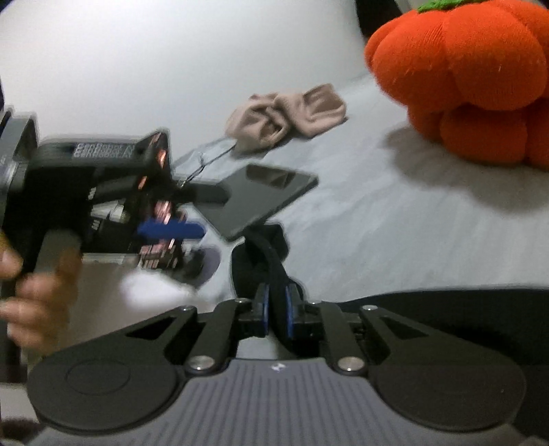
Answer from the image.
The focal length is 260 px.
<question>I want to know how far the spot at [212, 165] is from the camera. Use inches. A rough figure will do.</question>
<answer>Estimated at 29 in.</answer>
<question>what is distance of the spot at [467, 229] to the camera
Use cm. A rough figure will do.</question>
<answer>The spot at [467, 229] sits about 20 cm away.</answer>
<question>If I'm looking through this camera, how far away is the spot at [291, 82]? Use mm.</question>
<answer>About 1700 mm.</answer>
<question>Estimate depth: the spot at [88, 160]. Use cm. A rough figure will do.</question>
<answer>10 cm.</answer>
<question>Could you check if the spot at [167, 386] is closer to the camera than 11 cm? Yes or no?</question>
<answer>yes</answer>
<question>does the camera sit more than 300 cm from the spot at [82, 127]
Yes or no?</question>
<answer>no</answer>
